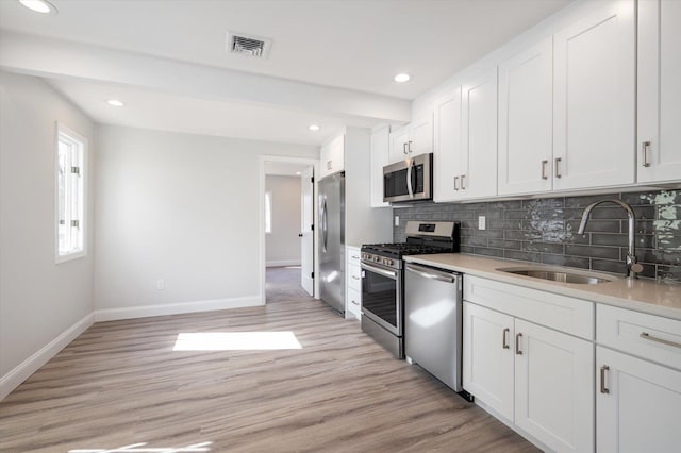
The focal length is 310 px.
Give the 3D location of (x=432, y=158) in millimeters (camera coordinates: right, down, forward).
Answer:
(836, -614, 2812)

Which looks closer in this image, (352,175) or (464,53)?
(464,53)

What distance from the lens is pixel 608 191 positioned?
175cm

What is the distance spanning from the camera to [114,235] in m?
3.82

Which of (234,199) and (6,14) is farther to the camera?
(234,199)

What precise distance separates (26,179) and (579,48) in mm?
3841

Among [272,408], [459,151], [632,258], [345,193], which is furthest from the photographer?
[345,193]

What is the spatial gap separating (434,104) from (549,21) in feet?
3.41

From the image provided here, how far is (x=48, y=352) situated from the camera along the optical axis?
8.77 feet

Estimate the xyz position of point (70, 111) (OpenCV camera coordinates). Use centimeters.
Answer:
(-270, -116, 310)

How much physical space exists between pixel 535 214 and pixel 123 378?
10.9ft

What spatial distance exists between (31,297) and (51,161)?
3.94 feet

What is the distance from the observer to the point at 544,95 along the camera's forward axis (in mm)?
1851

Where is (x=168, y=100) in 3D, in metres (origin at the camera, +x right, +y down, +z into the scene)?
(-1.67, -1.22, 3.00)

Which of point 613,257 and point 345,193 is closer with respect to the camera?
point 613,257

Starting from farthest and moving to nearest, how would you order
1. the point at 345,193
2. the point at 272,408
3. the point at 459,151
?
the point at 345,193, the point at 459,151, the point at 272,408

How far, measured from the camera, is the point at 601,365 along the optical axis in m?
1.29

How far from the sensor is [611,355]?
125 centimetres

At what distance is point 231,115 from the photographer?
3436mm

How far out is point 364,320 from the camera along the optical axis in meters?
3.28

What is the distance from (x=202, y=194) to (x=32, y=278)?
79.8 inches

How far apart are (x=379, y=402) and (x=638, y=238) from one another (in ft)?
5.87

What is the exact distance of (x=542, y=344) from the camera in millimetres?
1537
